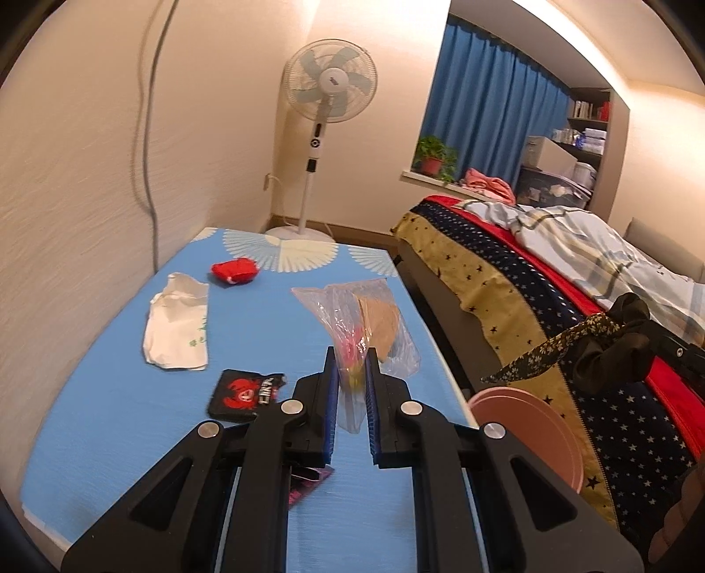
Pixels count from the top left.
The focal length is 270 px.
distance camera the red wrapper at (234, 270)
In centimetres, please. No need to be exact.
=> 42 centimetres
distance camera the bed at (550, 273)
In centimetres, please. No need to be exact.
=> 47 centimetres
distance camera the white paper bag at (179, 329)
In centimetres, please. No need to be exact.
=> 30 centimetres
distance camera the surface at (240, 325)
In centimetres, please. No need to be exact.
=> 35 centimetres
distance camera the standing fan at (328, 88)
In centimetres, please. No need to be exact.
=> 96 centimetres
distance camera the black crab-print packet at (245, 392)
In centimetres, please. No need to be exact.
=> 25 centimetres
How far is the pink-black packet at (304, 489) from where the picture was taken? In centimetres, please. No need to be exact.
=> 18 centimetres
